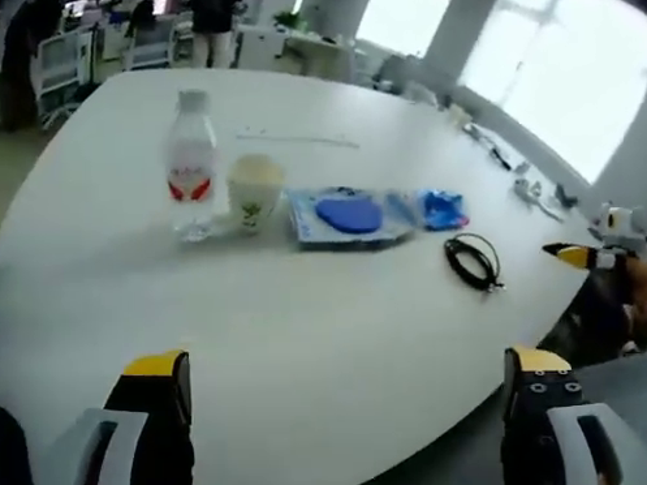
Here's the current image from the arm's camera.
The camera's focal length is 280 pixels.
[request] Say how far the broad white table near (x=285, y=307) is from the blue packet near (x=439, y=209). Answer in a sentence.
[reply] The distance is about 36.8 centimeters.
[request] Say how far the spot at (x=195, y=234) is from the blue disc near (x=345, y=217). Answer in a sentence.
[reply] The distance is about 20.9 centimeters.
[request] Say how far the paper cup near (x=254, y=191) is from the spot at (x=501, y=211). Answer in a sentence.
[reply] The distance is about 66.7 centimeters.
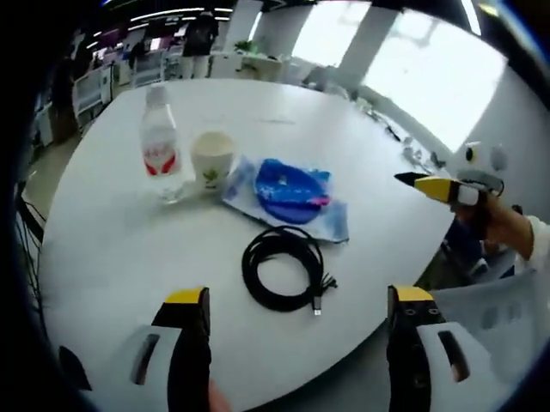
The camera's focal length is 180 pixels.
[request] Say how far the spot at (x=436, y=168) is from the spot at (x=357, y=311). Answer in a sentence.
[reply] The distance is about 135.6 centimeters.
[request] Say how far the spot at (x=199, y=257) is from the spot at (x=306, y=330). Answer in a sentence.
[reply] The distance is about 16.5 centimeters.
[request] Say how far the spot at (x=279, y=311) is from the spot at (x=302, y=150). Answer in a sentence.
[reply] The distance is about 37.9 centimeters.
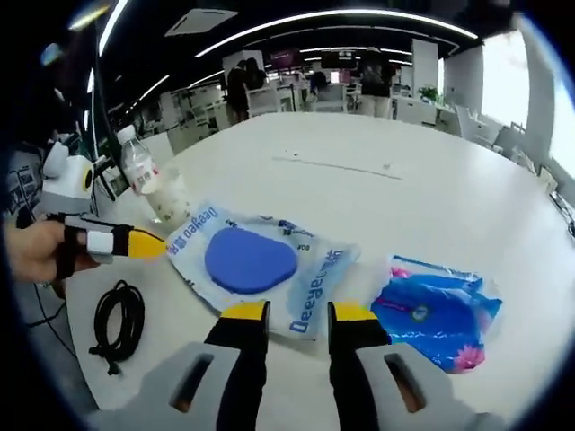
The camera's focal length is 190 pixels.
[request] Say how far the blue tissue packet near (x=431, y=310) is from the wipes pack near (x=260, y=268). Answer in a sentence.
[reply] The distance is about 16.5 centimeters.
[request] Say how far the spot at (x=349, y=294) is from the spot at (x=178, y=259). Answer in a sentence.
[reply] The distance is about 19.8 centimeters.
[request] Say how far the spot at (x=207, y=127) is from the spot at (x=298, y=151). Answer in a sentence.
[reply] The distance is about 468.5 centimeters.
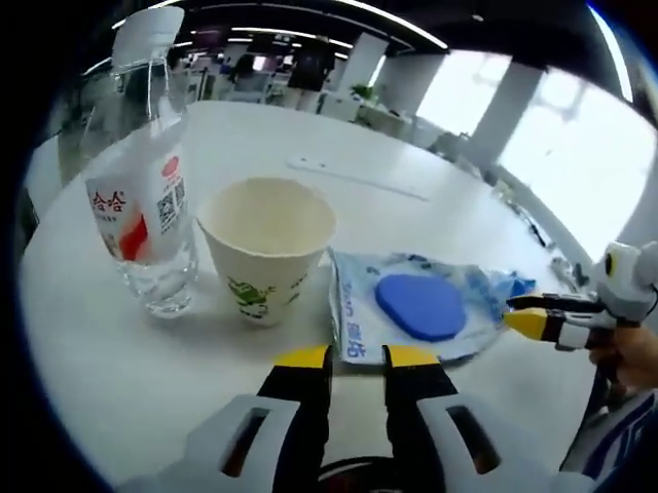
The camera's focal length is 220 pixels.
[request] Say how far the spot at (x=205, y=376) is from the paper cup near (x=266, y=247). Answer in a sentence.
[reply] The distance is about 10.0 centimeters.
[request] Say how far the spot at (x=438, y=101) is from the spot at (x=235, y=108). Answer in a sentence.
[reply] The distance is about 385.6 centimeters.
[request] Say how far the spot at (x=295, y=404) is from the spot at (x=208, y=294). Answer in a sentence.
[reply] The distance is about 11.9 centimeters.
